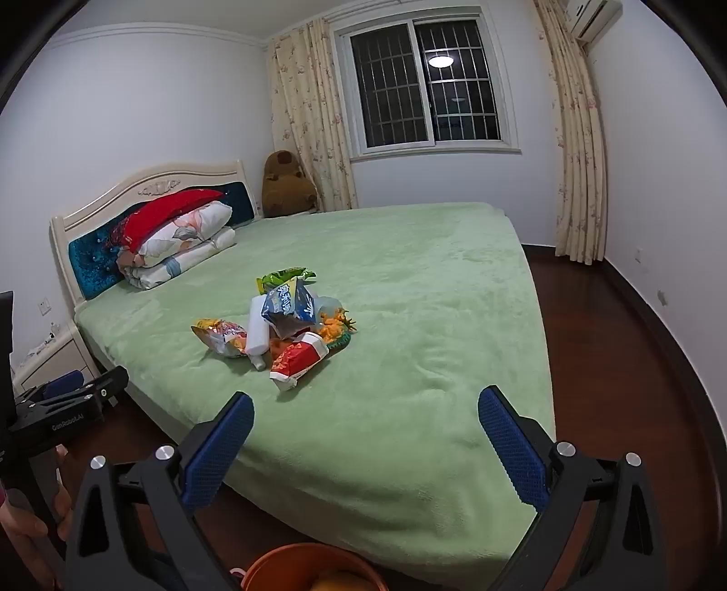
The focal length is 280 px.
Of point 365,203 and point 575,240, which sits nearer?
point 575,240

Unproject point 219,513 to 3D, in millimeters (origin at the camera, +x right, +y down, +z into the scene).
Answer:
(-443, 592, 598)

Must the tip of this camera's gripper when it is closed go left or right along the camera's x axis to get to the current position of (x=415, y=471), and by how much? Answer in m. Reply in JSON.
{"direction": "right", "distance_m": 0.042}

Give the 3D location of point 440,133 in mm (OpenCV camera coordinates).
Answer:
(678, -1673, 2101)

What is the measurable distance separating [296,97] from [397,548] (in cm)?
310.0

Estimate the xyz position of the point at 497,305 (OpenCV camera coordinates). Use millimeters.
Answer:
(223, -18, 439)

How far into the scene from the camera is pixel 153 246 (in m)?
1.007

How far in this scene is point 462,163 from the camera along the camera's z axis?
197.6 centimetres

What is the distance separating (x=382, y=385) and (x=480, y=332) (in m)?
0.170

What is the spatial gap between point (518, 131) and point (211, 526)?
289.1 centimetres

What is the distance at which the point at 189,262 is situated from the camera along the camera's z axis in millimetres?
1214

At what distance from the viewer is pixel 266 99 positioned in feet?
6.944

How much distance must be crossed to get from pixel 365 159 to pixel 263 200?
1.020 metres

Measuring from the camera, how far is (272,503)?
324mm

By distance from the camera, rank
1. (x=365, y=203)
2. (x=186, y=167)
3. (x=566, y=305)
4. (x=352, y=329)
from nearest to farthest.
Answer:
(x=352, y=329)
(x=566, y=305)
(x=186, y=167)
(x=365, y=203)

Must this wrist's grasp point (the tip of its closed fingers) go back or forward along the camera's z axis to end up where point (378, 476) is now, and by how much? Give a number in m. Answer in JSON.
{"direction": "forward", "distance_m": 0.092}

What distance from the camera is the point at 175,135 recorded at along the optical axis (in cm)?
142.7

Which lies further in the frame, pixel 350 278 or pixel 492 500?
pixel 350 278

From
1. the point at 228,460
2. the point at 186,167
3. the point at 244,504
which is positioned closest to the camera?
the point at 228,460

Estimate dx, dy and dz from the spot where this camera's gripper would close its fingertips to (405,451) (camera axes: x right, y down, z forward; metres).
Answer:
(0.034, 0.087, 0.104)

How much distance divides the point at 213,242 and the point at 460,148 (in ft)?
6.543

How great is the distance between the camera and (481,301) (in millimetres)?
455

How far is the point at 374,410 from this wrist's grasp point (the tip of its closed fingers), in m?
0.161

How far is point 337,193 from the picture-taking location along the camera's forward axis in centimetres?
238.9

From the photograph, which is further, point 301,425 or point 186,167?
point 186,167

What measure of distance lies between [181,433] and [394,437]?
40.3cm

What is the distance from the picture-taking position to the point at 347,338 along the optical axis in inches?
15.73
